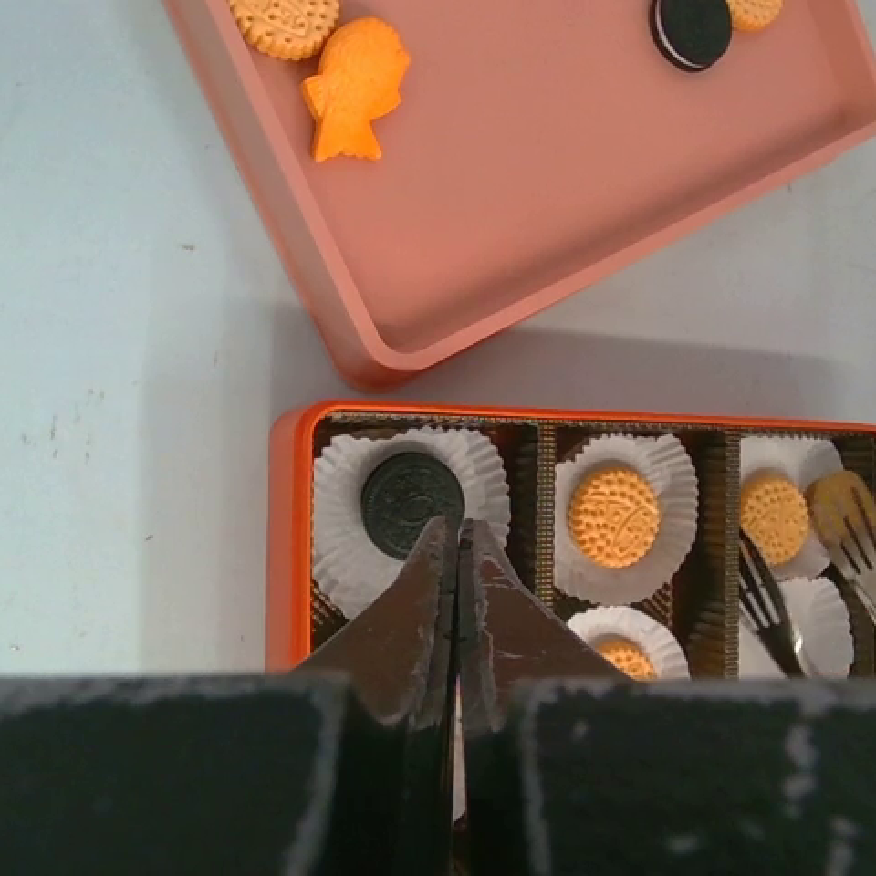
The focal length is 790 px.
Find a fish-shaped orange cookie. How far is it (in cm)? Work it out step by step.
Location: (364, 62)
Edge pixels: (313, 77), (395, 107)
Apparent size = sqrt((395 - 313)**2 + (107 - 77)**2) = 87 px
Real size ~ 3.4 cm
Depth = focal length * real size / apparent size = 790 * 3.4 / 87 = 30.9 cm
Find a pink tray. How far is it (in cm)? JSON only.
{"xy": [568, 154], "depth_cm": 37.7}
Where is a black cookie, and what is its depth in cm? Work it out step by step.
Location: (413, 491)
Edge pixels: (365, 528), (451, 472)
Apparent size = sqrt((451 - 365)**2 + (528 - 472)**2) = 103 px
Real size ~ 4.5 cm
Depth = focal length * real size / apparent size = 790 * 4.5 / 103 = 34.5 cm
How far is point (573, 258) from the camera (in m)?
0.378
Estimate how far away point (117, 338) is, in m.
0.305
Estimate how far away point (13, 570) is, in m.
0.288
